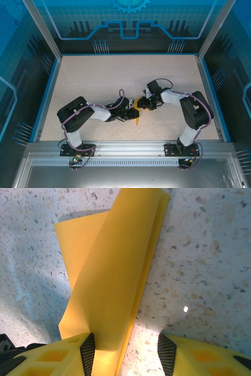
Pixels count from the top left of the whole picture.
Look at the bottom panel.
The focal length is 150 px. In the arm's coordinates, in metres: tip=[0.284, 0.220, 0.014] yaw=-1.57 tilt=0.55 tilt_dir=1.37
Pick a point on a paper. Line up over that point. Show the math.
Paper: at (110, 274)
Spot straight below the gripper: (134, 333)
Gap right in the picture ≈ -0.010 m
Gap up in the picture ≈ 0.041 m
Picture right, in the arm's axes = (cos(yaw), sin(yaw)) = (cos(-1.57), sin(-1.57)) = (0.001, -1.000)
Picture up, in the arm's axes = (-sin(yaw), cos(yaw)) = (1.000, 0.001)
Move = gap right · picture right + gap up · picture up = -0.010 · (0.001, -1.000) + 0.041 · (1.000, 0.001) = (0.041, 0.010) m
New position = tip + move = (0.284, 0.220) + (0.041, 0.010) = (0.325, 0.230) m
Length of the move = √(0.041² + 0.010²) = 0.042 m
Lined up before the move (within 0.02 m)? 0.042 ≥ 0.02, so no
